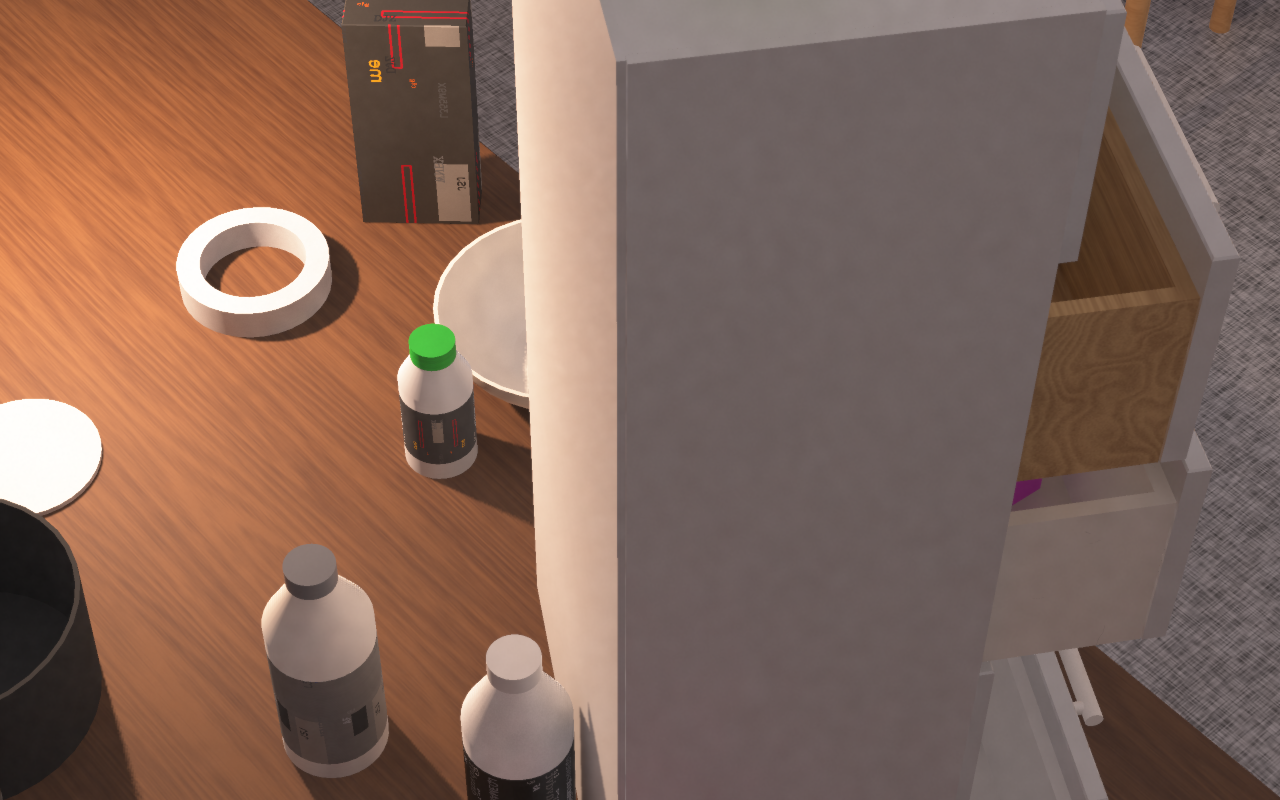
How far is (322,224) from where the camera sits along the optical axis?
1750 mm

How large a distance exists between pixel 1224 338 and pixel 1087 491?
1689 mm

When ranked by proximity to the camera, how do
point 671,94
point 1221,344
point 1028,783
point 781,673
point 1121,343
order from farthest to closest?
point 1221,344 → point 1028,783 → point 781,673 → point 1121,343 → point 671,94

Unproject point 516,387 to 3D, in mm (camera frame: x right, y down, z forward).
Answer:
(-85, -9, 1634)

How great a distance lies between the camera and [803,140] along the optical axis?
0.859 meters

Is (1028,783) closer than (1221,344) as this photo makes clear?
Yes

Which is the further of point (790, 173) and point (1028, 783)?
point (1028, 783)

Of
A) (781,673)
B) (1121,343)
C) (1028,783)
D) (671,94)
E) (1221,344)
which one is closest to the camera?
(671,94)

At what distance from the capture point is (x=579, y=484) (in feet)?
3.779

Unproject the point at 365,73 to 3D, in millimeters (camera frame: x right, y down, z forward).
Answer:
(-191, -227, 1645)

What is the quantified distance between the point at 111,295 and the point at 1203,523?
54.01 inches

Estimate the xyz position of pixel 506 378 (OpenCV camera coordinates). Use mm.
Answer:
(-92, -15, 1640)

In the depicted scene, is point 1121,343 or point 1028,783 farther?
point 1028,783

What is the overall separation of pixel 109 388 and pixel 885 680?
718mm

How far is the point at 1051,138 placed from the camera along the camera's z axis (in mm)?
881

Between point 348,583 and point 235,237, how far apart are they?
445mm

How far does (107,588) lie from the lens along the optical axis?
152.3cm

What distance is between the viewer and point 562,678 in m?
1.416

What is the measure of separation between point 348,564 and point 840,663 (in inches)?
20.17

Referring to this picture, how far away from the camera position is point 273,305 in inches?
65.36

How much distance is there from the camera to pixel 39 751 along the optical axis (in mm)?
1406

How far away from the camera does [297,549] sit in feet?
4.372

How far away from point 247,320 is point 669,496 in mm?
730
